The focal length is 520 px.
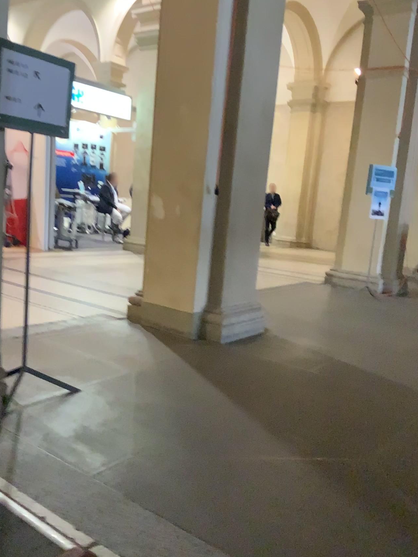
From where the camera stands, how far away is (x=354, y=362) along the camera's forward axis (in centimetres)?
407

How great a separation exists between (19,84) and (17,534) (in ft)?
6.59

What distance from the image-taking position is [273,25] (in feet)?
13.6

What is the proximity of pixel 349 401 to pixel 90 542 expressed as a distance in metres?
1.95

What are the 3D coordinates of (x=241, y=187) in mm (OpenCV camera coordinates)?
(267, -755, 4345)

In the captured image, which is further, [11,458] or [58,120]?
[58,120]

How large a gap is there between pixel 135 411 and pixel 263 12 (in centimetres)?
318

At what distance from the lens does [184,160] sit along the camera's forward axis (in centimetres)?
426

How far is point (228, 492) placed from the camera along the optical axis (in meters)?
2.09

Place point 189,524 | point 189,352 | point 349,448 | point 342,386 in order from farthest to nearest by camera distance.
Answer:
point 189,352 > point 342,386 > point 349,448 > point 189,524

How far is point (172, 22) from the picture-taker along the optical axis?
4.23 metres

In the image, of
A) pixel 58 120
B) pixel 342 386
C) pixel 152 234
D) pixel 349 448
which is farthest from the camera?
pixel 152 234

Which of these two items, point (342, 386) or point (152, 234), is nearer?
point (342, 386)

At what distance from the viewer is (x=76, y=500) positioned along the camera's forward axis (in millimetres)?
1943

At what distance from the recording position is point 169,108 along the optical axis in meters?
4.29

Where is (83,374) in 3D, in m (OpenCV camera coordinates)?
(-0.79, 0.60, 3.28)

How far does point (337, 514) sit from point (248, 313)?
8.92 feet

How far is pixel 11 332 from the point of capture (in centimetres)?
383

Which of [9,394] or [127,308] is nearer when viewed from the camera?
[9,394]

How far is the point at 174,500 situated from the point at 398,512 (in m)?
0.88

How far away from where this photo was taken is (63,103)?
9.14 feet

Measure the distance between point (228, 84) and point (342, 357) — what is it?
2344 millimetres

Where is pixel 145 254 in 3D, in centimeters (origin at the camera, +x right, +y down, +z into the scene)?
(-56, -22, 462)
